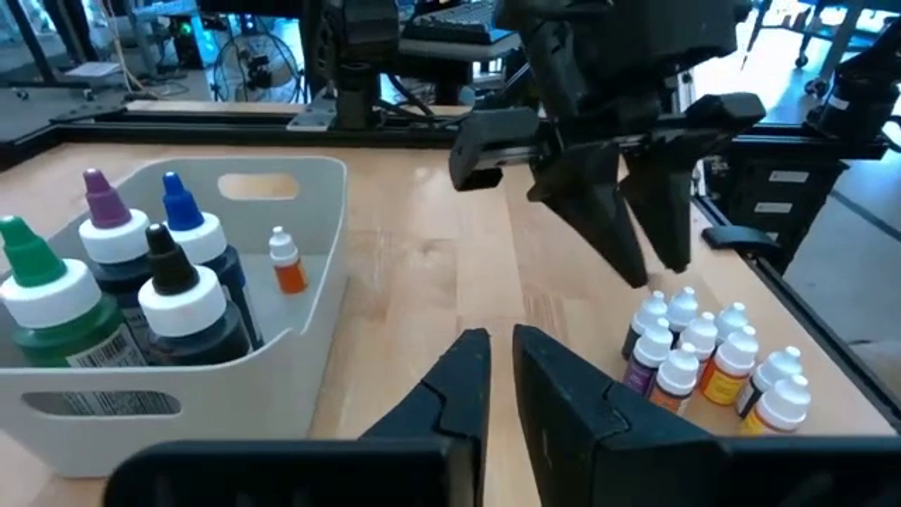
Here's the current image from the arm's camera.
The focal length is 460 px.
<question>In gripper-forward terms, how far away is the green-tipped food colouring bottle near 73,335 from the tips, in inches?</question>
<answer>The green-tipped food colouring bottle near 73,335 is 2.4 in ahead.</answer>
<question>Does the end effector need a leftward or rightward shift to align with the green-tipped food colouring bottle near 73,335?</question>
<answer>That's left.</answer>
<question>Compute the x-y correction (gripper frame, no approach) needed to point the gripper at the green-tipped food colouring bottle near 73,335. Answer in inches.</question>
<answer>The sideways and vertical offset from the gripper's axis to the green-tipped food colouring bottle near 73,335 is 6.3 in left and 1.4 in down.</answer>
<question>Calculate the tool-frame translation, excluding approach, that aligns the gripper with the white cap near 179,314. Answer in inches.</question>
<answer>The in-plane displacement from the gripper axis to the white cap near 179,314 amounts to 4.4 in left and 0.8 in down.</answer>
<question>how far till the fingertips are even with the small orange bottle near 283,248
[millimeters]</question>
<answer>Approx. 189 mm.</answer>
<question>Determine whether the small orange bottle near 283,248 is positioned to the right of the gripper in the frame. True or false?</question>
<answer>false</answer>
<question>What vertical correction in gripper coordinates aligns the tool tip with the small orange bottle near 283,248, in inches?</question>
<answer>The TCP, moving up or down in gripper coordinates to center on the small orange bottle near 283,248, needs to go 1.6 in down.</answer>
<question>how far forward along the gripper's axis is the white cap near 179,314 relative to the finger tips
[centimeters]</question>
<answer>The white cap near 179,314 is 5.3 cm ahead.</answer>
